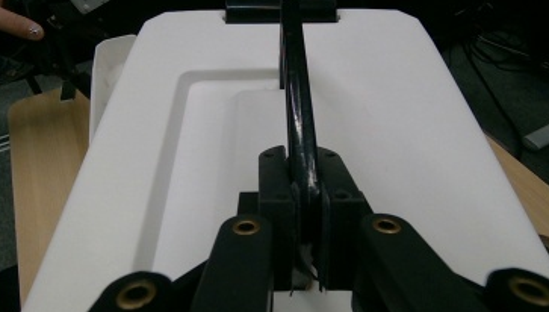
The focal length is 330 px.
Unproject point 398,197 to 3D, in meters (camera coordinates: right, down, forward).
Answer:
(0.051, 0.017, 0.135)

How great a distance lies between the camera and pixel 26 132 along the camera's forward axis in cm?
46.6

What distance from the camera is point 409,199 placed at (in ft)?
0.44

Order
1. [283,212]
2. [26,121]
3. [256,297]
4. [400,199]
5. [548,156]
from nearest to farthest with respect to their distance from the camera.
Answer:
[256,297]
[283,212]
[400,199]
[26,121]
[548,156]

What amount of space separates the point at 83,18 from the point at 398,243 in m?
0.45

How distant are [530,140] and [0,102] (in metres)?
2.21

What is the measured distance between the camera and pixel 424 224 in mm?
122

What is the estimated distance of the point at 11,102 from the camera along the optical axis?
144.1cm

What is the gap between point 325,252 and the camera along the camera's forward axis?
78 mm

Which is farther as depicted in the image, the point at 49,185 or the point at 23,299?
the point at 49,185

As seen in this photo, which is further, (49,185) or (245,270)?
(49,185)

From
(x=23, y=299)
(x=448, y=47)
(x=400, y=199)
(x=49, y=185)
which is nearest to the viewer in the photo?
(x=400, y=199)

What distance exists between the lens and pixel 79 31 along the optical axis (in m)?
0.40

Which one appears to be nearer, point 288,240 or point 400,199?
point 288,240

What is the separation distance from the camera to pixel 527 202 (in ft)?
1.33

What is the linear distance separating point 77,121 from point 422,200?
0.50 meters

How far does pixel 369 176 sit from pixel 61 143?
1.516 ft

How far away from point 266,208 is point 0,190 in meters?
1.45

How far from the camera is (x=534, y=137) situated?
1.25 meters

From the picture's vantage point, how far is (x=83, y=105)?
0.50m

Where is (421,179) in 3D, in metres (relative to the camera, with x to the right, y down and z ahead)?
(0.063, 0.010, 0.143)

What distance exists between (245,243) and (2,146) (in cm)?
159.4

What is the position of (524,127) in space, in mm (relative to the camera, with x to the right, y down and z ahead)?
(1005, -113, 1325)
